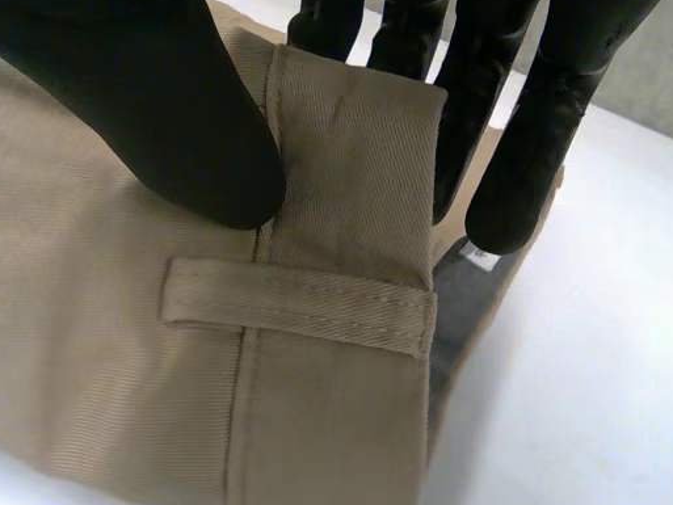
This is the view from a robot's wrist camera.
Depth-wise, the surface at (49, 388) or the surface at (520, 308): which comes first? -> surface at (49, 388)
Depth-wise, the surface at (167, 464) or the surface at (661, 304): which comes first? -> surface at (167, 464)
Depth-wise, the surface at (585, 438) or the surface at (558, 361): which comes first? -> surface at (585, 438)
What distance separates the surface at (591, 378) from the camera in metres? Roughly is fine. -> 0.21
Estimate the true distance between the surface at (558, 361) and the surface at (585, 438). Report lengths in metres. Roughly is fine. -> 0.04
